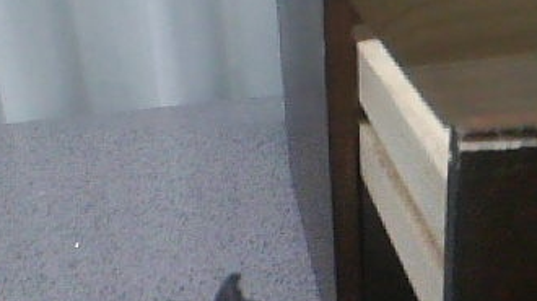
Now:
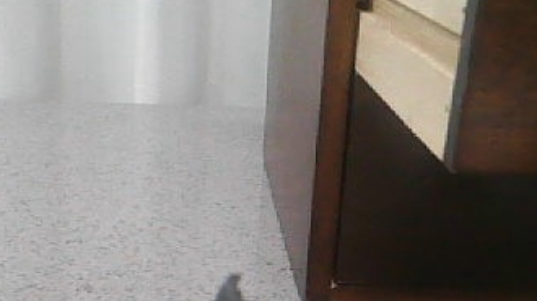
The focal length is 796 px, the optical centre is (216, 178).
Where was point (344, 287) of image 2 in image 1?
out of view
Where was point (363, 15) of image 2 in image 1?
[362, 128]
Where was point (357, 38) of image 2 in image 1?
[359, 146]
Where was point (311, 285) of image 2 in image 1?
out of view
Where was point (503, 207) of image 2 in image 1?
hidden
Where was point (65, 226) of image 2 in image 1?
[113, 292]
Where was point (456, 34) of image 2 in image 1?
[441, 251]
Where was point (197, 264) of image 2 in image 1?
out of view
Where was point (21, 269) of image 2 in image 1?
out of view
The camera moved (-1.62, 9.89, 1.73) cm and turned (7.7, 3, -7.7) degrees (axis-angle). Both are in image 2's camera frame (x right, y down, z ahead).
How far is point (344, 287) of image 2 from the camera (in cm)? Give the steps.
Same point in image 1: out of view, so can't triangulate
Depth by eye ≈ 37.3 cm
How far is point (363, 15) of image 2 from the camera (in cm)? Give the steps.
Same point in image 1: (362, 128)
Lens distortion: small
Without the rotation = (362, 128) rotated by (-7.7, -3, 7.7) degrees = (318, 252)
Parallax in y = 252 - 15 = 237 px
Pixels from centre = 252 - 178 = 74 px
Depth = (focal length * move down - pixels from centre * move ahead) / parallax = (796 * 9.89 - 74 * 1.73) / 237 = (7872.44 - 128.02) / 237 = 7744.42 / 237 = 32.7 cm
